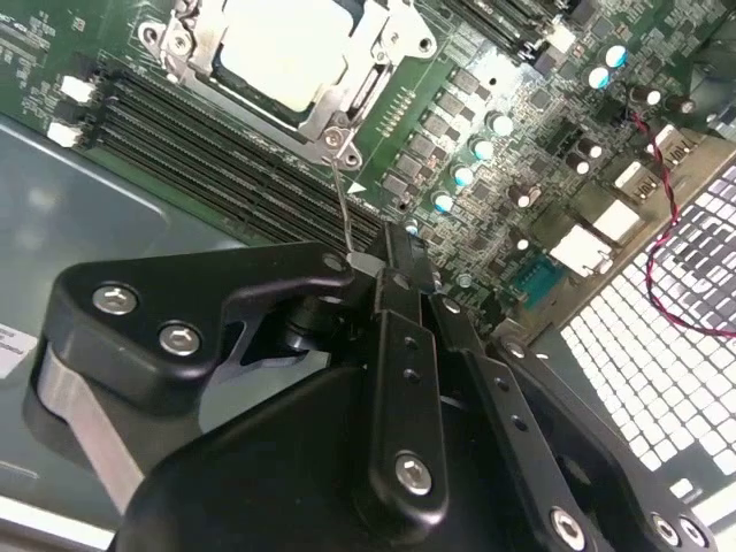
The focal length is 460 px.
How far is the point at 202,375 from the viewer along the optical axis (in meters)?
0.068

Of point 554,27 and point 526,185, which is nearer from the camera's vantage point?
point 554,27

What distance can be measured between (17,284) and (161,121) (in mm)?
125

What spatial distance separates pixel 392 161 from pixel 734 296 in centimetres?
13.8

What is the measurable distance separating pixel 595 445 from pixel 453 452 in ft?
0.117

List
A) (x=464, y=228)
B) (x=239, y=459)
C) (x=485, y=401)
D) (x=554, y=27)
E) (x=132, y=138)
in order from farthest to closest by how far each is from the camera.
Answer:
(x=464, y=228) > (x=132, y=138) > (x=554, y=27) > (x=485, y=401) > (x=239, y=459)

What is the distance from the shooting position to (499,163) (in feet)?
0.690

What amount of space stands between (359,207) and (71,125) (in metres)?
0.126

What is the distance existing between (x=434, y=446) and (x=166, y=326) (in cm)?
4.6

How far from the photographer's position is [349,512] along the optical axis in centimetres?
6.0

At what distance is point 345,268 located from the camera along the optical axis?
4.47 inches

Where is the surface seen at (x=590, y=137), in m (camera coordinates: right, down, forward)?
(0.100, -0.061, 0.202)

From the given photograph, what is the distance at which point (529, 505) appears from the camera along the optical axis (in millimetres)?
65

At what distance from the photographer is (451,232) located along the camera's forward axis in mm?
227

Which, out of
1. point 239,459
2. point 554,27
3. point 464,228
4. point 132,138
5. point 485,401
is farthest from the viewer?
point 464,228

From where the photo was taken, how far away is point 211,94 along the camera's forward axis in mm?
193

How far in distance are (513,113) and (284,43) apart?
0.332 feet

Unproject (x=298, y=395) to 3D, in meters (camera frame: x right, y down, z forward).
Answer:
(-0.011, 0.020, 0.076)

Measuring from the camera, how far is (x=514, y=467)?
0.236ft

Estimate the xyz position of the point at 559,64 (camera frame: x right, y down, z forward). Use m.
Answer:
(0.081, -0.088, 0.189)

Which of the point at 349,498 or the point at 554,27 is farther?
the point at 554,27

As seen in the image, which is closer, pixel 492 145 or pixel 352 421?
pixel 352 421

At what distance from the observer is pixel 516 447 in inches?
2.99
